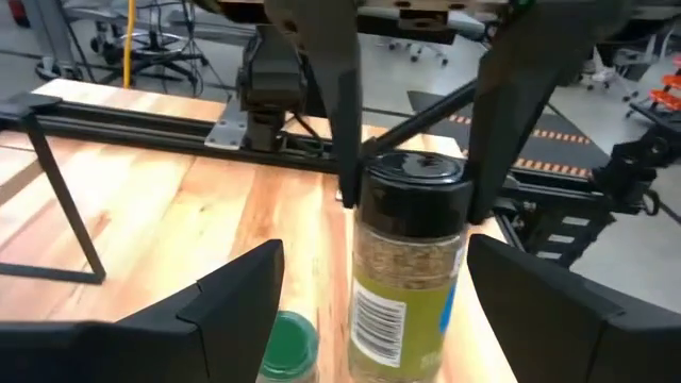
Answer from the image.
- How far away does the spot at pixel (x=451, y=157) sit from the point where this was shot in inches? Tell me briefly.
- Roughly 5.4 inches.
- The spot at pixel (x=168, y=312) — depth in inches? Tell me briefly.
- Roughly 2.4 inches from the viewpoint.
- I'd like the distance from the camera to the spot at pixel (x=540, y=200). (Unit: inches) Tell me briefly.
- Roughly 22.4 inches from the viewpoint.
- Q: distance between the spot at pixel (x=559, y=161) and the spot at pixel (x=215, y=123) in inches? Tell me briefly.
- Looks like 101.8 inches.
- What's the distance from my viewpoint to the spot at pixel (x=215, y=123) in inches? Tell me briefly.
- That's 21.6 inches.
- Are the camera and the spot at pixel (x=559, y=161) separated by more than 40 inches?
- Yes.
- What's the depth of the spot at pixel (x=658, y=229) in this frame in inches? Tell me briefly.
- Looks like 79.5 inches.
